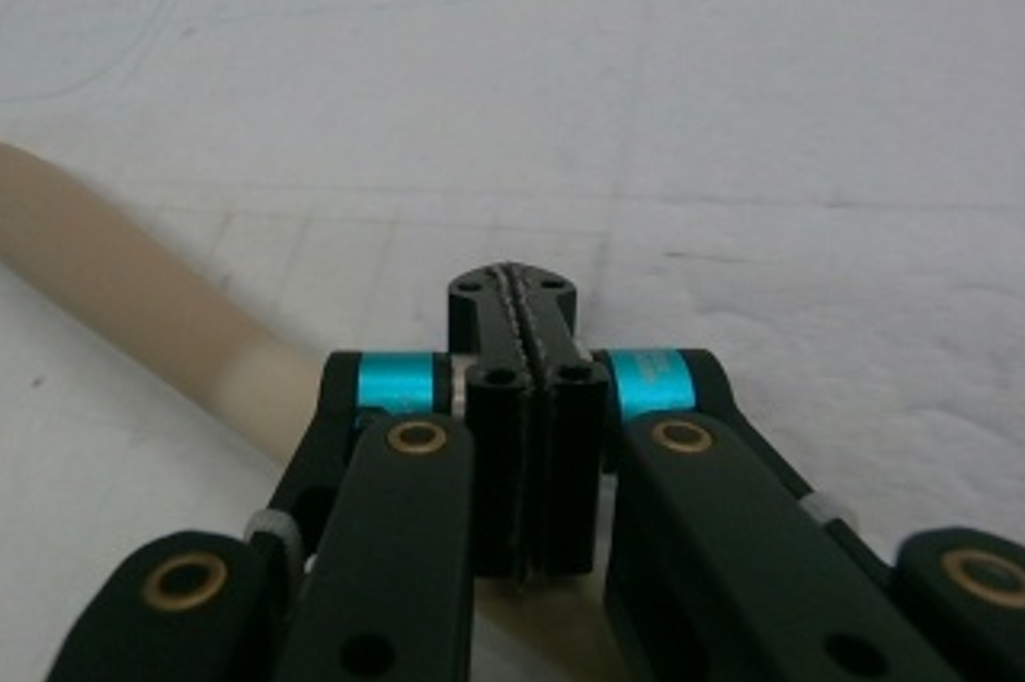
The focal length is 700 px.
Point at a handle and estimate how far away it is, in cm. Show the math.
Location: (49, 228)
Endpoints: (98, 330), (160, 248)
Apparent size = √((160 − 98)² + (330 − 248)²) = 103 px
Physical size ≈ 2.0 cm
Depth = focal length × physical size ÷ apparent size = 700 × 2.0 ÷ 103 = 13.6 cm
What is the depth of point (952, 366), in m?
0.09
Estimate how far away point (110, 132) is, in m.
0.17
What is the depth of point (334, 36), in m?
0.16
